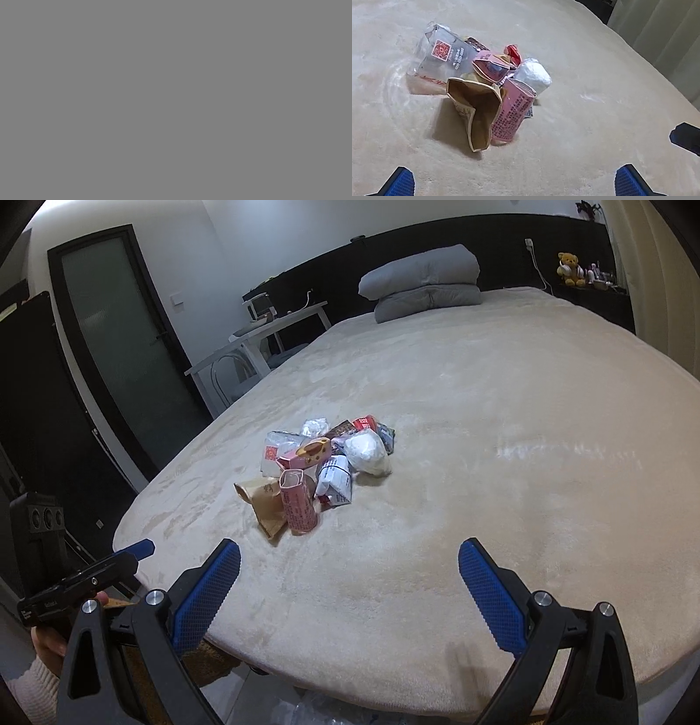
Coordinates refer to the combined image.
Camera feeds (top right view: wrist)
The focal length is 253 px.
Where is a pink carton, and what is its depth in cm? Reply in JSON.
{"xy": [513, 114], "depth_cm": 26.2}
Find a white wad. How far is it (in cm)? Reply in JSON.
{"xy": [533, 77], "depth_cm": 33.5}
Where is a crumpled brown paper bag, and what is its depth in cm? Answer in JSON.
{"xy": [476, 114], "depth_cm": 23.6}
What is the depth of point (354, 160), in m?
0.183
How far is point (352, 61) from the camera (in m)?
0.267
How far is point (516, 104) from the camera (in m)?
0.258
